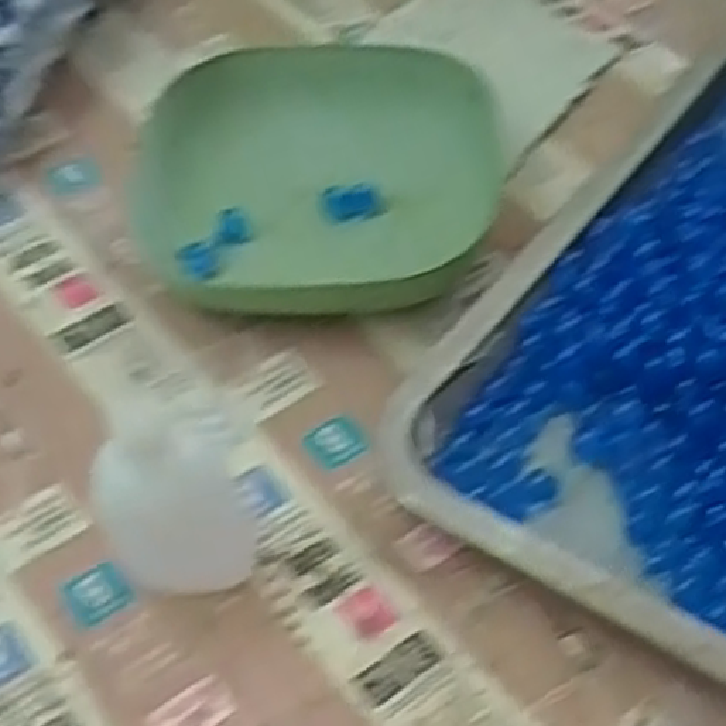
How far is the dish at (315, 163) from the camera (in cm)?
44.7
